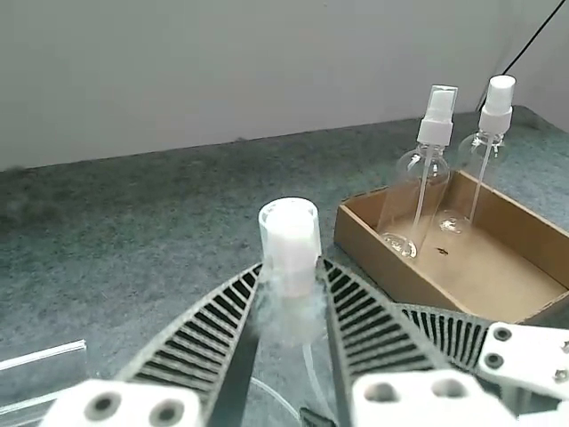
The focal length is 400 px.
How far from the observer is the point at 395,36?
0.668 metres

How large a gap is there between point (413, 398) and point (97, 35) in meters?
0.595

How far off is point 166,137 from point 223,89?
0.392ft

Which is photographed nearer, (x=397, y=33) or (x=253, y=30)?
(x=253, y=30)

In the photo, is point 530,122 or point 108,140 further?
point 530,122

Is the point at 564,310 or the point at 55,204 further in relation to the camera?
the point at 55,204

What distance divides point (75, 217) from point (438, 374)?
534mm

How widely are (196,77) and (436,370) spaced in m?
0.598

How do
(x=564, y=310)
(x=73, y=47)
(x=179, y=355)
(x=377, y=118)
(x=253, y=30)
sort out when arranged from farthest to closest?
1. (x=377, y=118)
2. (x=253, y=30)
3. (x=73, y=47)
4. (x=564, y=310)
5. (x=179, y=355)

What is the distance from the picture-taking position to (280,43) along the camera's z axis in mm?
614

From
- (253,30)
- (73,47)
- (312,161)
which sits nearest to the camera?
(73,47)

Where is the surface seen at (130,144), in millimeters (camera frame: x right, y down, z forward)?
(-242, -108, 632)

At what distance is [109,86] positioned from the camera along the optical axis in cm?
57.3

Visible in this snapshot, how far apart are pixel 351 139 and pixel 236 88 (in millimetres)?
225

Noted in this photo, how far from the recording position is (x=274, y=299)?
0.122 m

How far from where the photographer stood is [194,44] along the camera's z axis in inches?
22.69

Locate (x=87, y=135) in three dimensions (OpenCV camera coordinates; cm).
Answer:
(-29.4, -11.6, 60.3)

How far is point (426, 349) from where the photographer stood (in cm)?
8.7

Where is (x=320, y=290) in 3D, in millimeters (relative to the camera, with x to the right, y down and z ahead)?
(11, 23, 119)

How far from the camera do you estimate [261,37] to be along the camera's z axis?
0.601 metres

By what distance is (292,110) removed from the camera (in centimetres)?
69.0

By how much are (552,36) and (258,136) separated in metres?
0.609

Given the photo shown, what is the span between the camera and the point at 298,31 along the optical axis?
0.612 meters
